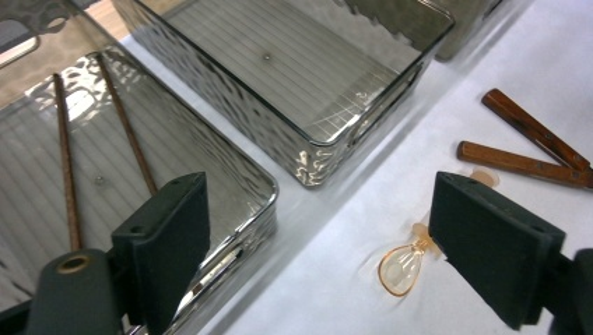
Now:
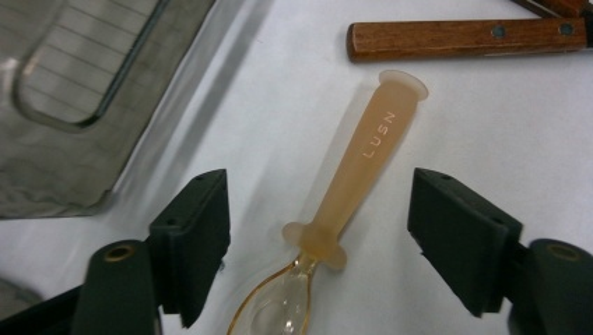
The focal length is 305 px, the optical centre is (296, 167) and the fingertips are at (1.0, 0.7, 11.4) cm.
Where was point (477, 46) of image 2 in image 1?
[527, 169]
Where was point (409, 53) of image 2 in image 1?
[490, 162]
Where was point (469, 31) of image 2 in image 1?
[524, 161]
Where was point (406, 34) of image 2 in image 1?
[490, 153]
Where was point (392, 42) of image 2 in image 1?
[482, 154]
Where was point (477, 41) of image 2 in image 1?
[527, 166]
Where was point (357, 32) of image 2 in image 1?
[465, 145]
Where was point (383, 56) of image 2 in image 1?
[476, 161]
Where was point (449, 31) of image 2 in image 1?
[513, 158]
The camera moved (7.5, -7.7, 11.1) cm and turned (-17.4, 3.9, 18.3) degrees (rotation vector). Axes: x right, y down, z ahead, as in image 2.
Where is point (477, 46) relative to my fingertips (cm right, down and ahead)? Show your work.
In image 1: (527, 169)
Lens distortion: small
Without the rotation = (527, 169) rotated by (17.4, -3.9, -18.3) degrees = (487, 4)
Parallax in y = 4 - 46 = -42 px
Pixels from centre = 4 - 167 = -163 px
Depth = (focal length × move down - pixels from centre × move ahead) / parallax = (305 × (-7.7) - (-163) × 11.1) / (-42) = (-2348.5 - (-1809.3)) / (-42) = -539.2 / (-42) = 12.8 cm
Right of the camera ≈ 7.7 cm
Down from the camera ≈ -5.2 cm
From the fingertips = (right, down, depth) - fingertips = (7.7, -5.2, 12.8) - (1.0, 0.7, 11.4) = (6.7, -5.9, 1.4) cm
Between the fingers? no
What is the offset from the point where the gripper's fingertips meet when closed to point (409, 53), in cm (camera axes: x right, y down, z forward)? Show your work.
In image 1: (490, 162)
Lens distortion: small
Without the rotation = (490, 162) rotated by (17.4, -3.9, -18.3) degrees = (450, 8)
Parallax in y = 8 - 53 = -45 px
Pixels from centre = 8 - 167 = -159 px
Depth = (focal length × move down - pixels from centre × move ahead) / parallax = (305 × (-7.7) - (-159) × 11.1) / (-45) = (-2348.5 - (-1764.9)) / (-45) = -583.6 / (-45) = 13.0 cm
Right of the camera = (x - centre x) × depth / focal length = (409 - 296) × 13.0 / 305 = 4.8 cm
Down from the camera = (y - centre y) × depth / focal length = (53 - 167) × 13.0 / 305 = -4.9 cm
From the fingertips = (right, down, depth) - fingertips = (4.8, -4.9, 13.0) - (1.0, 0.7, 11.4) = (3.8, -5.6, 1.6) cm
Between the fingers? no
